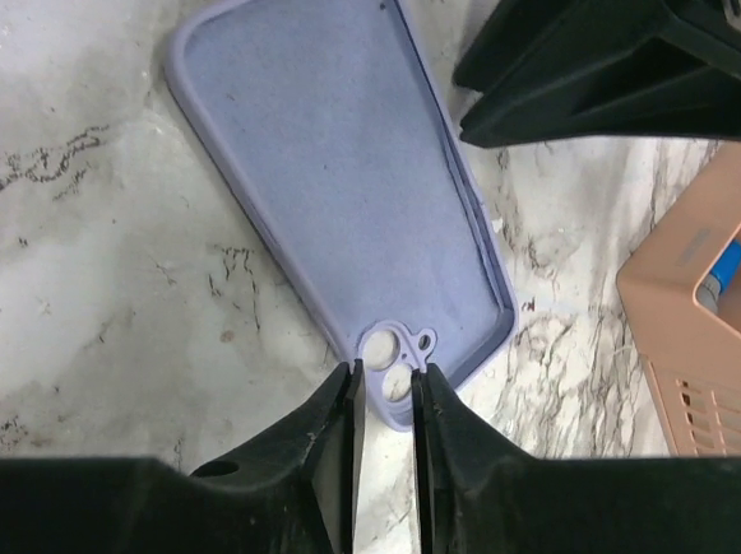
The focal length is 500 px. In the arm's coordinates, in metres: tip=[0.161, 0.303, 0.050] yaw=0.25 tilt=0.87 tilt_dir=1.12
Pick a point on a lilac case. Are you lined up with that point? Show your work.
Lilac case: pixel (308, 96)
Going straight down, the gripper lands at: (335, 346)
Offset right in the picture ≈ -0.005 m
Offset up in the picture ≈ 0.082 m
Picture right, in the arm's axes = (cos(yaw), sin(yaw)) = (cos(0.25), sin(0.25)) = (0.969, 0.247)
Picture up, in the arm's axes = (-sin(yaw), cos(yaw)) = (-0.247, 0.969)
Move = offset right * picture right + offset up * picture up = -0.005 * (0.969, 0.247) + 0.082 * (-0.247, 0.969) = (-0.025, 0.078) m
Target = tip + move = (0.161, 0.303) + (-0.025, 0.078) = (0.136, 0.381) m
Distance to move = sqrt((-0.025)^2 + 0.078^2) = 0.082 m
Lined up (within 0.02 m)? 0.082 >= 0.02, so no
